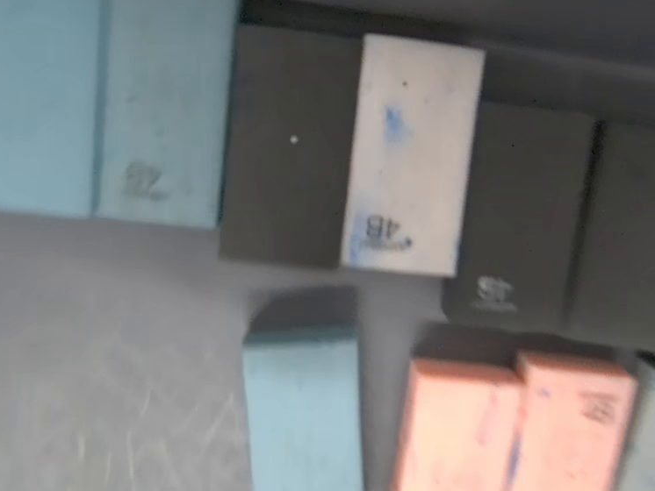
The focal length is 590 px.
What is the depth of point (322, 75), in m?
0.12
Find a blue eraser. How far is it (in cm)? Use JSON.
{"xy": [305, 444], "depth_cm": 12.7}
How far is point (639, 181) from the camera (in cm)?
12.4
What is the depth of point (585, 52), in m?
0.12
